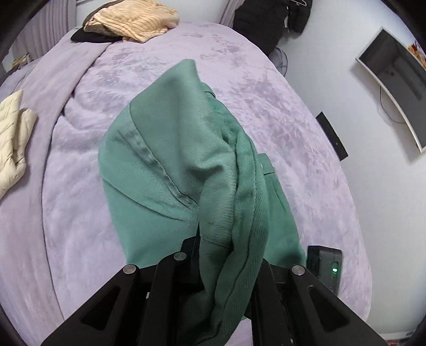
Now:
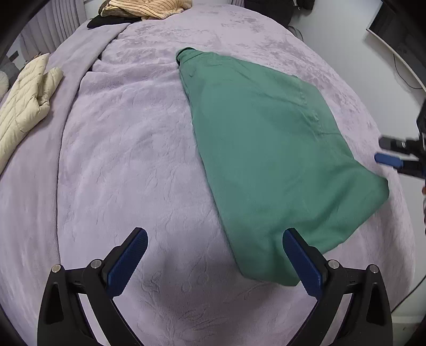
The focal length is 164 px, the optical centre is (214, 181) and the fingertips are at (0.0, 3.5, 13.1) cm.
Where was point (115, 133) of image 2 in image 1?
[88, 212]
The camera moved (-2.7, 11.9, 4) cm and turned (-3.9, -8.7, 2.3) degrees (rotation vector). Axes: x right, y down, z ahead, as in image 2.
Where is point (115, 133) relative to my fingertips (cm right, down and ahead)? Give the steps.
In image 1: (88, 212)
Lens distortion: too large to triangulate
Estimated depth ~ 21.1 cm
Right of the camera ~ -15.2 cm
Down from the camera ~ -7.3 cm
From the fingertips = (right, down, depth) - fingertips = (-15.2, -7.3, 21.1) - (0.0, 3.5, 13.1) = (-15.2, -10.8, 8.0) cm
Would the fingertips close on that exact spot? no
